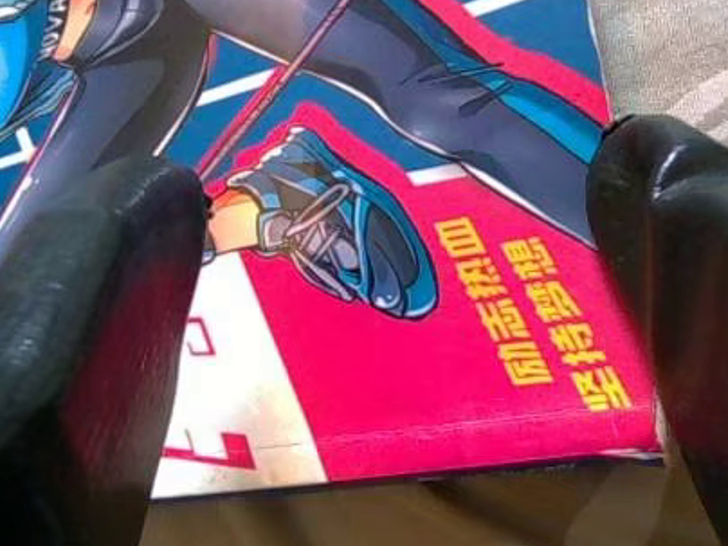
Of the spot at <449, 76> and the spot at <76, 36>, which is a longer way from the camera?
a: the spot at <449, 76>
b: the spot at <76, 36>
b
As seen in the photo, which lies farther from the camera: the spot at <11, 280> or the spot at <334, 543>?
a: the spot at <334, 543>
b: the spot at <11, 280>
a
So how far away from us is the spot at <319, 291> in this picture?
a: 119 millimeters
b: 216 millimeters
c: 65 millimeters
a
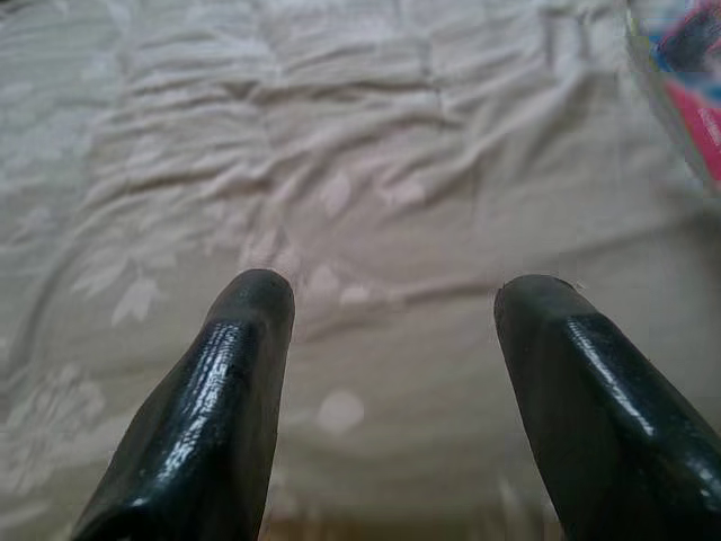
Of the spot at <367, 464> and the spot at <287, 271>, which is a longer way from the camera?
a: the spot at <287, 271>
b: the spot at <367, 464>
a
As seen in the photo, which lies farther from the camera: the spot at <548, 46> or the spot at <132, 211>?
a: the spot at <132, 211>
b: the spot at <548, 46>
b
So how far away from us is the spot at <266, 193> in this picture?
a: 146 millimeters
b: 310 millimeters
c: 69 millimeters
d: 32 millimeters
b
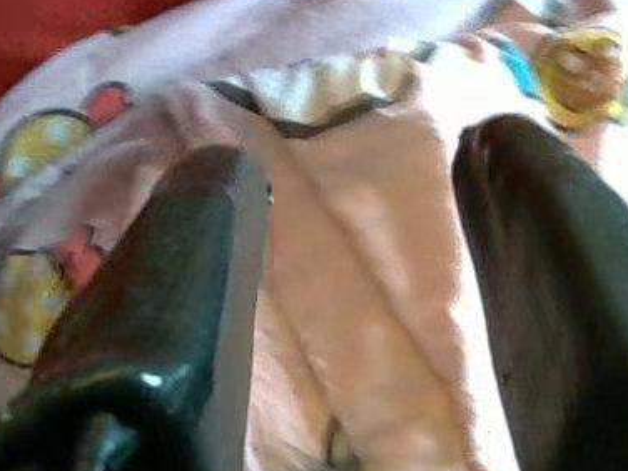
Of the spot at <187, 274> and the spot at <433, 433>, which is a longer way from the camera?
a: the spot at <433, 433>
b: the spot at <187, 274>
a
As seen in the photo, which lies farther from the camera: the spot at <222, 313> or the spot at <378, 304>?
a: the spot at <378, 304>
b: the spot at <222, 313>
a
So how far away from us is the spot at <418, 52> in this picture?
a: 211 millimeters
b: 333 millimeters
b
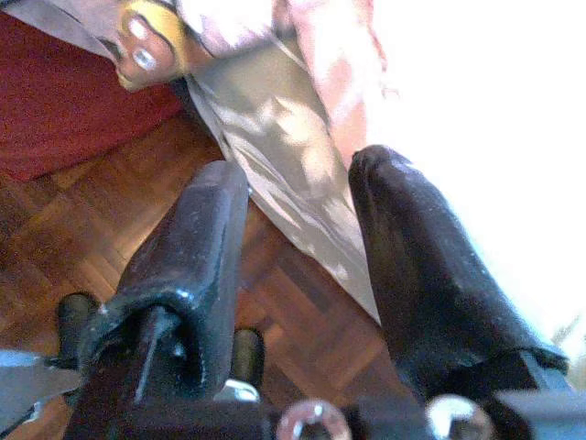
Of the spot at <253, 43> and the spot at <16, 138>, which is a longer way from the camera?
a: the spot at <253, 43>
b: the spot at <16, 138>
b
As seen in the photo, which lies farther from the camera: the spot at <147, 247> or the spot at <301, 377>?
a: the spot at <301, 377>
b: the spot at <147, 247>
a
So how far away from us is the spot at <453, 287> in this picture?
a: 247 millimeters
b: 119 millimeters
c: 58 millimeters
c
